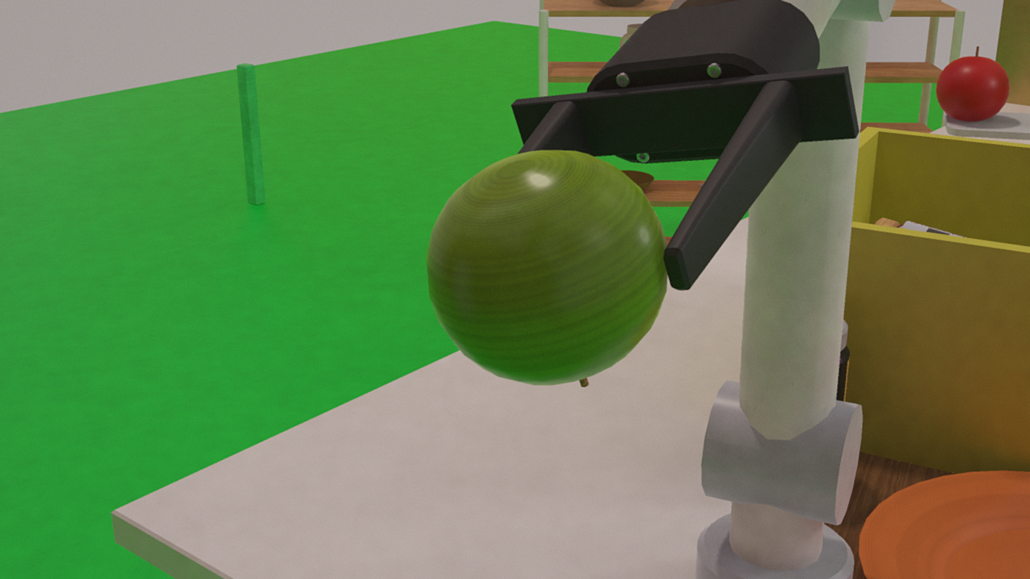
How far apart, point to point, are the point at [433, 265] and the point at [215, 475]? [centimetres] Roughly is fine. Answer: around 60 cm
How far apart, point to point, are the point at [293, 383] and the point at [748, 496]? [centimetres] Roughly is fine. Answer: around 196 cm
How far apart, point to point, are the point at [408, 228] and the point at [960, 189]? [centimetres] Roughly is fine. Answer: around 252 cm
Of the point at [215, 475] and the point at [748, 496], which has the smaller depth? Answer: the point at [748, 496]
Guess how far the point at [855, 401] is from the lens. [centimetres] Roughly is fine. Answer: around 90 cm
farther from camera: the point at [293, 383] than the point at [408, 228]? Answer: no
Which is nearer in depth, the point at [960, 189] or the point at [433, 265]? Answer: the point at [433, 265]
